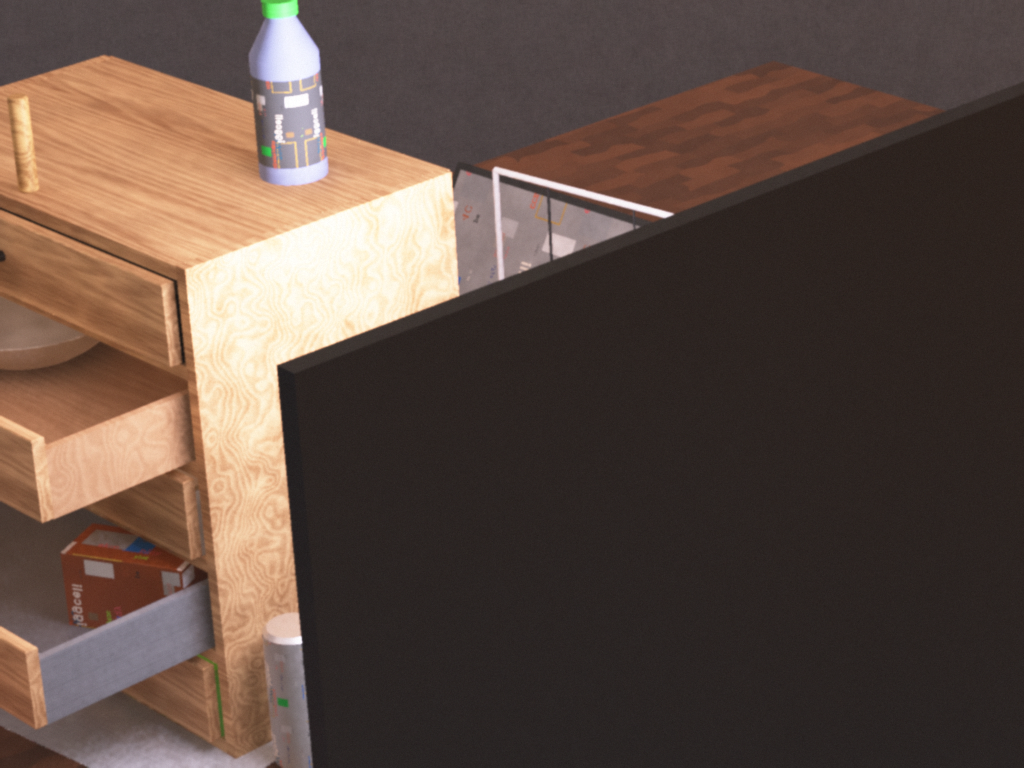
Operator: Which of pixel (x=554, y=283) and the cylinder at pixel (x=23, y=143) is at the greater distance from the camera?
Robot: The cylinder at pixel (x=23, y=143)
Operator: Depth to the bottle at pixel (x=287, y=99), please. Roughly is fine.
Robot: 2.5 meters
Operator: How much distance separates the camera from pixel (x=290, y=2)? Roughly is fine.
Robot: 2.5 meters
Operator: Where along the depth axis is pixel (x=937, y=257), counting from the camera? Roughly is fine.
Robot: 2.4 meters
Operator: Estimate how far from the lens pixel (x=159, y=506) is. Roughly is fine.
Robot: 2.5 meters
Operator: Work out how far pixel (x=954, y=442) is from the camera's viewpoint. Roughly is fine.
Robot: 2.5 meters
